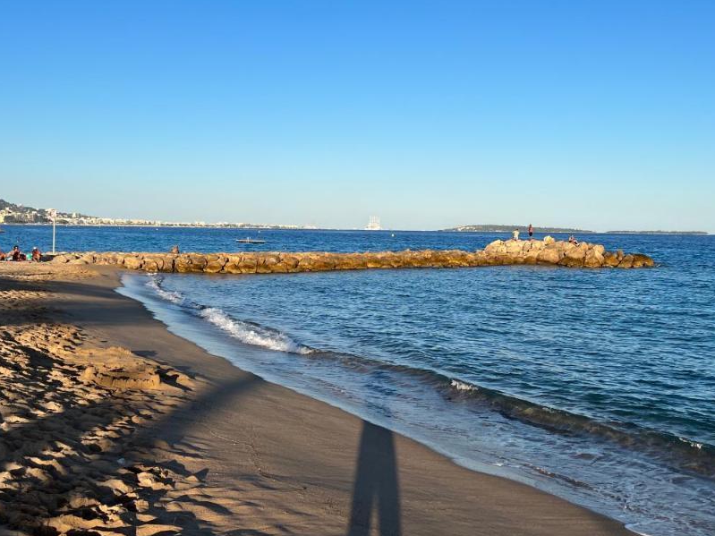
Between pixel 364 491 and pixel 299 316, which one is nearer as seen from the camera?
pixel 364 491

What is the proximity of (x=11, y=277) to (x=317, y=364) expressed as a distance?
785 inches

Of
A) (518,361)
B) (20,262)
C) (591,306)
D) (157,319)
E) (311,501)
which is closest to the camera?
(311,501)

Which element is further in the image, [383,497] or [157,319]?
[157,319]

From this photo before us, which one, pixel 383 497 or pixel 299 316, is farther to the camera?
pixel 299 316

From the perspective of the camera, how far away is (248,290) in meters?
34.6

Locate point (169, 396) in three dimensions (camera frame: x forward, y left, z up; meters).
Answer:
(9.90, 2.98, -2.05)

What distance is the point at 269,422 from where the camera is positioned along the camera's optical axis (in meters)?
9.17

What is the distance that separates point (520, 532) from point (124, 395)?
648 centimetres

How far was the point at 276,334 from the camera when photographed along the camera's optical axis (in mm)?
19003

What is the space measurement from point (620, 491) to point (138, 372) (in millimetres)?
7863

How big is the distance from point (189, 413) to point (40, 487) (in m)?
3.53

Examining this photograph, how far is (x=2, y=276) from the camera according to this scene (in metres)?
28.1

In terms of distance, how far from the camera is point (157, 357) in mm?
13489

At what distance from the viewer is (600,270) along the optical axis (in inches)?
2217

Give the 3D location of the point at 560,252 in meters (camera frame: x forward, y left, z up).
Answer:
(63.59, -21.87, 1.62)

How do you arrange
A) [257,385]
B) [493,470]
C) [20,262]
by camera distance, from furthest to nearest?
[20,262] → [257,385] → [493,470]

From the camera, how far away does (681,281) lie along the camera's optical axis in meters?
43.7

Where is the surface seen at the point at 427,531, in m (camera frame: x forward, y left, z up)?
(5.63, -0.65, -2.42)

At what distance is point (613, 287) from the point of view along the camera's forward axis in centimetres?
3774

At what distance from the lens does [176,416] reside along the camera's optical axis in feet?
28.9

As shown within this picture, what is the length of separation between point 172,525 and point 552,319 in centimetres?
1990

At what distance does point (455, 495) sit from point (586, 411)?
5.00 metres
